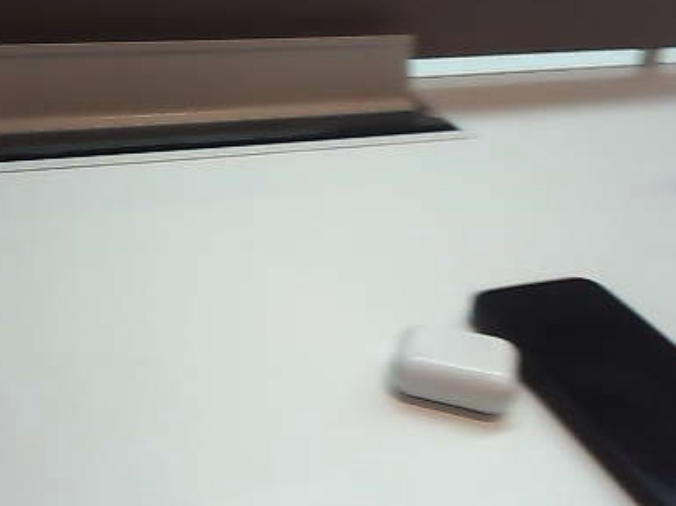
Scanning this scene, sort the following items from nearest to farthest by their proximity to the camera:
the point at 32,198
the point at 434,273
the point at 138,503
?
the point at 138,503 < the point at 434,273 < the point at 32,198

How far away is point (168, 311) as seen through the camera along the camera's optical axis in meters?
0.402

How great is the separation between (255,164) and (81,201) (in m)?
0.131

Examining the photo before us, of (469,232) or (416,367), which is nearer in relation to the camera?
(416,367)

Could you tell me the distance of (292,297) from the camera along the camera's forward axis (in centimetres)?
42.4

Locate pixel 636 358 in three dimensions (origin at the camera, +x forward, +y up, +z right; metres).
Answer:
(0.382, -0.050, 0.142)

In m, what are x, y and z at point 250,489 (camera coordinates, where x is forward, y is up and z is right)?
(0.301, -0.091, -0.034)

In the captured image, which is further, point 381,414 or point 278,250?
point 278,250

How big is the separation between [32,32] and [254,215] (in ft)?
0.884

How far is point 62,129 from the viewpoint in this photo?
606 mm

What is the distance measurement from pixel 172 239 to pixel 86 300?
8.0 centimetres

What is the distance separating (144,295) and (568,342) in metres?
0.217

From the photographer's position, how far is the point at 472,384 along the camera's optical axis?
344mm

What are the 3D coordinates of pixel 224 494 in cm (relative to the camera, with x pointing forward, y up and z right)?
(29.7, -9.2, -4.3)

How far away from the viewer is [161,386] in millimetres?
349

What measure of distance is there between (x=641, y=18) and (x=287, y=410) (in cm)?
68.5

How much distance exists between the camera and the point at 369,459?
0.321 metres

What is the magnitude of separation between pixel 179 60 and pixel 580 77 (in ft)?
1.403

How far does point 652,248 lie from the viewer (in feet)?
1.674

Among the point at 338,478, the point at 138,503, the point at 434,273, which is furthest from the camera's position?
the point at 434,273

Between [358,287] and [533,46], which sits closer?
[358,287]

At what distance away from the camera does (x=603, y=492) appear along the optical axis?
0.317 m

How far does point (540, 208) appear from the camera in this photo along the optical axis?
1.806ft
